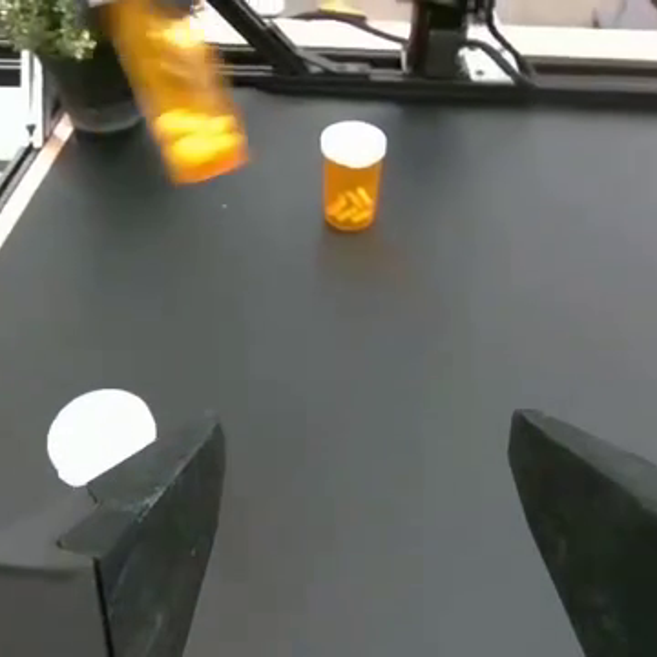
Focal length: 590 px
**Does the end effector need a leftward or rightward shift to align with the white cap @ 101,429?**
left

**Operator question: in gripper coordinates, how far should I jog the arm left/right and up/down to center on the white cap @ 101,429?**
4.0 inches to the left, 3.0 inches down

